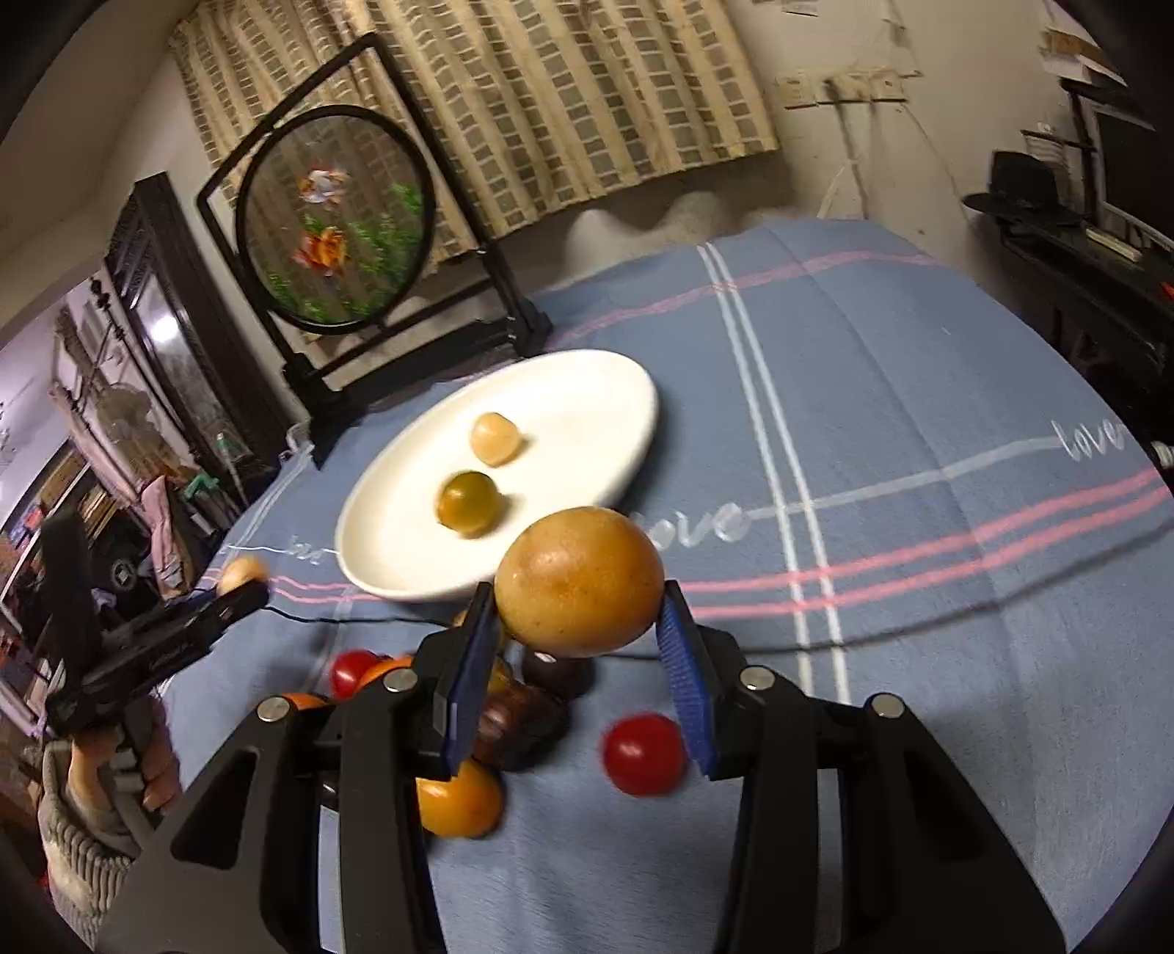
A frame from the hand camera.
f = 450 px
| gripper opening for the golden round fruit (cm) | 4.3 |
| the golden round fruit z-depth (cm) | 10.2 |
